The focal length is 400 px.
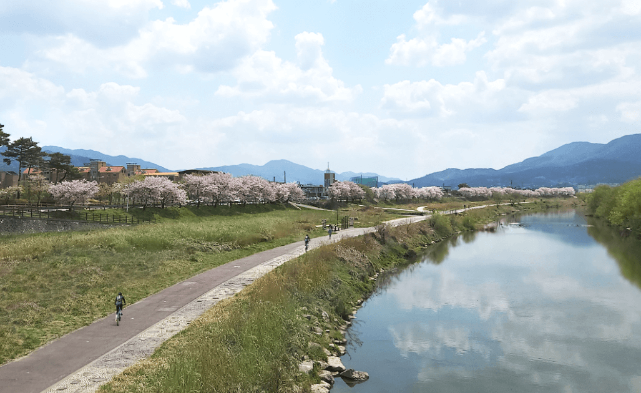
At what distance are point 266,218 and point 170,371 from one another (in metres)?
58.3

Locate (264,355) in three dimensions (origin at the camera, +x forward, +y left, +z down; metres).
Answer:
(14.96, 2.10, 6.01)

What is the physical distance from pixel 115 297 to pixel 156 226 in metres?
30.5

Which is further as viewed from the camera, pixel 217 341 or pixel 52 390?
pixel 217 341

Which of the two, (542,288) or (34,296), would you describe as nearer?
(34,296)

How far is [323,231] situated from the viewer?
5525 cm

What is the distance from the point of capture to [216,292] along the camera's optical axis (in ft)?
75.4

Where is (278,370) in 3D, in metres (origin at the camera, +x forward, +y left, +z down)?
(14.29, 1.51, 6.31)

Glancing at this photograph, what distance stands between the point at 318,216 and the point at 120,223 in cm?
3513

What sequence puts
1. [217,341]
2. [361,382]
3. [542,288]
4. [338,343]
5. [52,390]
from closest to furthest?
1. [52,390]
2. [217,341]
3. [361,382]
4. [338,343]
5. [542,288]

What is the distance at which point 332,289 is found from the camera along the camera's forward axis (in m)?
27.3

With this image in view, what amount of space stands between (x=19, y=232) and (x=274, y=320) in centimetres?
5634

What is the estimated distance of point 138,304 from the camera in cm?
2084

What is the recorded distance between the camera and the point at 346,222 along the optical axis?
6119cm

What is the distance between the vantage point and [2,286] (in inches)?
894

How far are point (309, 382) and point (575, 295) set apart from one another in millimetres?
26493

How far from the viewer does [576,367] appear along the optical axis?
19500 millimetres

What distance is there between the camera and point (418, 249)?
177ft

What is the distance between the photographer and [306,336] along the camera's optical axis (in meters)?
19.0

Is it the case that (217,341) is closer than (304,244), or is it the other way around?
(217,341)

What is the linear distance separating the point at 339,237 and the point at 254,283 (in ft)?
81.4

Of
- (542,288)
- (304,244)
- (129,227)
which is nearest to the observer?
(542,288)

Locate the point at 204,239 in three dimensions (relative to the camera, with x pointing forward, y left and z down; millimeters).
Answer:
(40875, 12008, 4422)
